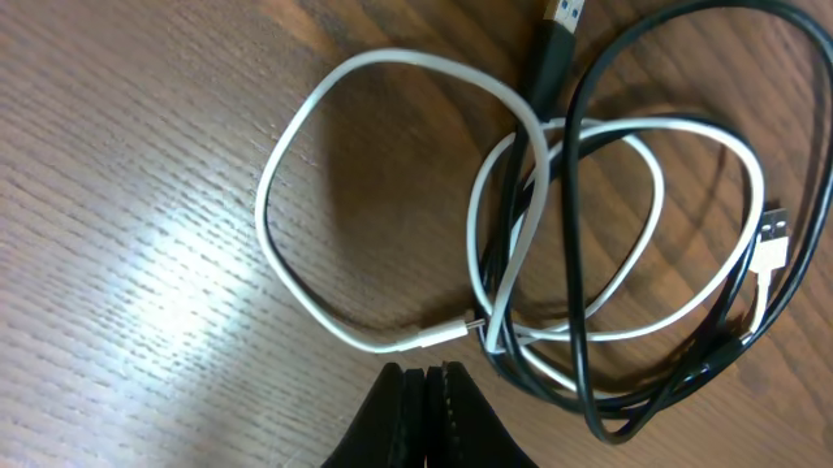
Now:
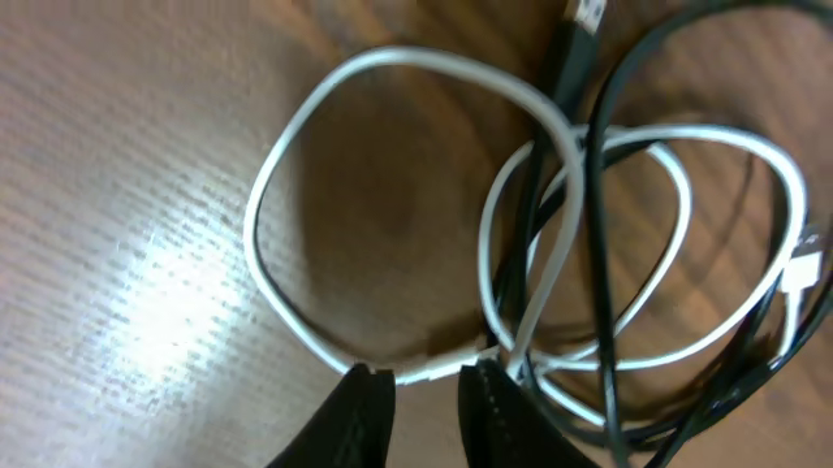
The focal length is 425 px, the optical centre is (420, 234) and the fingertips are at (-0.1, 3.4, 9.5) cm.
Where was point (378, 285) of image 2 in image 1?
[375, 261]
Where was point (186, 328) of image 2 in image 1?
[204, 298]
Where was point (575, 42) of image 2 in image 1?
[554, 40]
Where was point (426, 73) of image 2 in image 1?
[417, 69]
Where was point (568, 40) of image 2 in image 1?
[546, 39]
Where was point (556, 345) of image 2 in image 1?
[538, 319]
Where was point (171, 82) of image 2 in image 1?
[191, 78]
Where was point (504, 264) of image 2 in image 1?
[491, 245]
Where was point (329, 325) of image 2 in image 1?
[332, 297]
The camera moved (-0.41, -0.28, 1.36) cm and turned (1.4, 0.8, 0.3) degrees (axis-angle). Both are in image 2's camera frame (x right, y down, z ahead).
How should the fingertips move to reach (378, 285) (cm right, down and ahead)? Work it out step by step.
Match in image 1: (375, 261)
Lens distortion: small
Without the rotation = (375, 261) rotated by (-1.4, -0.8, -0.3) degrees = (369, 272)
Disparity in y = 272 - 285 = -13 px
Pixels from centre = 272 - 234 = 38 px
Depth = (focal length × move down - pixels from centre × move ahead) / disparity = (425 × (-0.28) - 38 × 1.36) / (-13) = (-119 - 51.68) / (-13) = -170.68 / (-13) = 13.1 cm
Right of the camera = (x - centre x) × depth / focal length = (378 - 420) × 13.1 / 425 = -1.3 cm
Down from the camera = (y - centre y) × depth / focal length = (285 - 234) × 13.1 / 425 = 1.6 cm
Offset = (right, down, depth) - fingertips = (-1.3, 1.6, 13.1) - (-0.1, 3.4, 9.5) = (-1.2, -1.8, 3.6) cm
Between the fingers? no
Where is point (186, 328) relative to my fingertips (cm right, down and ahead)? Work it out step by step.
Match in image 1: (204, 298)
Lens distortion: small
Without the rotation = (204, 298) rotated by (-1.4, -0.8, -0.3) degrees = (196, 310)
Disparity in y = 310 - 328 = -18 px
Pixels from centre = 310 - 234 = 76 px
Depth = (focal length × move down - pixels from centre × move ahead) / disparity = (425 × (-0.28) - 76 × 1.36) / (-18) = (-119 - 103.36) / (-18) = -222.36 / (-18) = 12.4 cm
Right of the camera = (x - centre x) × depth / focal length = (186 - 420) × 12.4 / 425 = -6.8 cm
Down from the camera = (y - centre y) × depth / focal length = (328 - 234) × 12.4 / 425 = 2.7 cm
Offset = (right, down, depth) - fingertips = (-6.8, 2.7, 12.4) - (-0.1, 3.4, 9.5) = (-6.7, -0.7, 2.9) cm
Between the fingers? no
